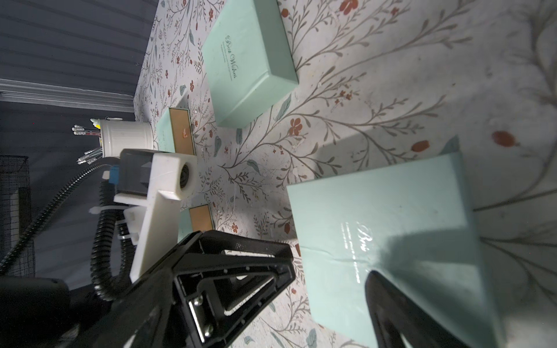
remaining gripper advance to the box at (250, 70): 121 millimeters
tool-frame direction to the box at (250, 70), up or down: Up
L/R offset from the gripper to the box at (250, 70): Left by 18 millimeters
